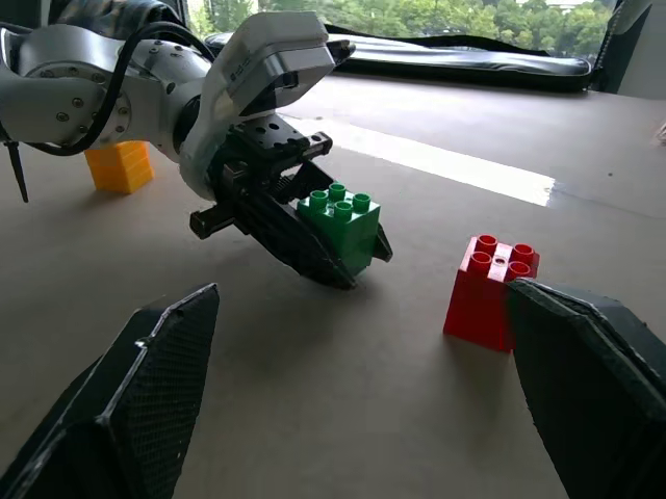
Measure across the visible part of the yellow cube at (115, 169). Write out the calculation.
Physical size ≈ 4.2 cm
Edge pixels: (92, 175), (149, 162)
Size in the image = √((149 − 92)² + (175 − 162)²) = 58 px
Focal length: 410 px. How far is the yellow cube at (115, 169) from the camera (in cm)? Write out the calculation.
Distance from the camera = focal length × physical size / size in the image = 410 × 4.2 / 58 = 29.7 cm
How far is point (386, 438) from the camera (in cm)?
14.9
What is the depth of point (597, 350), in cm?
6.5
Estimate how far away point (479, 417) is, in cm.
15.5
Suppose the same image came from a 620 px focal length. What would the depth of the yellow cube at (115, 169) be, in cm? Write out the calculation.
Distance from the camera = focal length × physical size / size in the image = 620 × 4.2 / 58 = 44.9 cm
